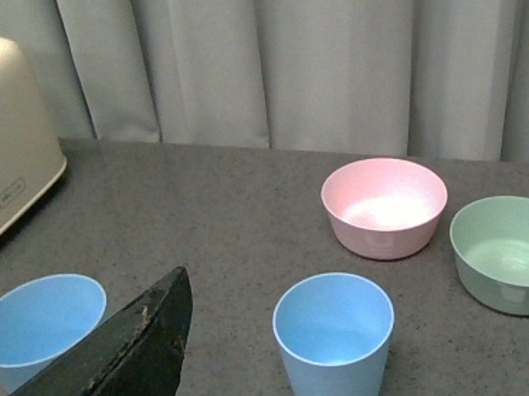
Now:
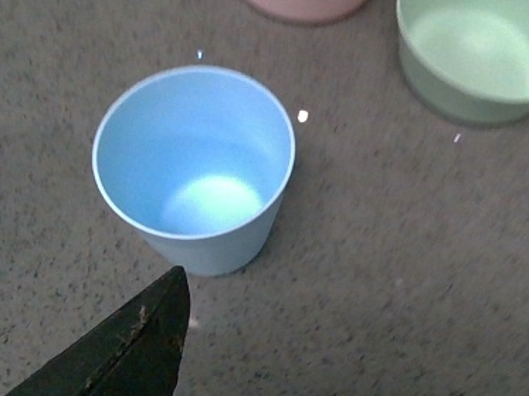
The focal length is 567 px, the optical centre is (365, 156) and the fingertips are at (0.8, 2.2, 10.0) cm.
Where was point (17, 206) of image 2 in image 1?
[203, 390]
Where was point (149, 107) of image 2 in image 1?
[299, 300]
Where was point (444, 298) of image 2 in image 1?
out of view
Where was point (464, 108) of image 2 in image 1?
[512, 306]
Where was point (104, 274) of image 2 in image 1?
out of view
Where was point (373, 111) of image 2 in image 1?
[444, 313]
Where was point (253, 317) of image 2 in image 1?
out of view
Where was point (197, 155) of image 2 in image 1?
[325, 341]
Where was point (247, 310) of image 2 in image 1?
out of view
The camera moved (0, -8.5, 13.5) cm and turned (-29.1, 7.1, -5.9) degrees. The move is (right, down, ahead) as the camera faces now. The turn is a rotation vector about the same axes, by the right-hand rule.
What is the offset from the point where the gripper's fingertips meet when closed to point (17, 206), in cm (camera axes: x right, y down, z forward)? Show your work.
In image 1: (203, 390)
Lens distortion: small
Without the rotation = (203, 390) rotated by (29.1, -7.1, 5.9) degrees = (128, 72)
Parallax in y = 72 − 206 = -134 px
Pixels from centre = 72 − 156 = -84 px
Depth = (focal length × move down − pixels from centre × move ahead) / parallax = (567 × (-8.5) − (-84) × 13.5) / (-134) = (-4819.5 − (-1134)) / (-134) = -3685.5 / (-134) = 27.5 cm
Right of the camera ≈ -17.1 cm
Down from the camera ≈ 2.5 cm
Offset = (right, down, depth) − fingertips = (-17.1, 2.5, 27.5) − (0.8, 2.2, 10.0) = (-17.9, 0.3, 17.5) cm
Between the fingers? no
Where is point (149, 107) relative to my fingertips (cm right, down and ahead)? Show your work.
In image 1: (299, 300)
Lens distortion: small
Without the rotation = (299, 300) rotated by (29.1, -7.1, 5.9) degrees = (225, -6)
Parallax in y = -6 − 107 = -113 px
Pixels from centre = -6 − 156 = -162 px
Depth = (focal length × move down − pixels from centre × move ahead) / parallax = (567 × (-8.5) − (-162) × 13.5) / (-113) = (-4819.5 − (-2187)) / (-113) = -2632.5 / (-113) = 23.3 cm
Right of the camera = (x − centre x) × depth / focal length = (149 − 365) × 23.3 / 567 = -8.9 cm
Down from the camera = (y − centre y) × depth / focal length = (107 − 156) × 23.3 / 567 = -2.0 cm
Offset = (right, down, depth) − fingertips = (-8.9, -2.0, 23.3) − (0.8, 2.2, 10.0) = (-9.7, -4.2, 13.3) cm
Between the fingers? no
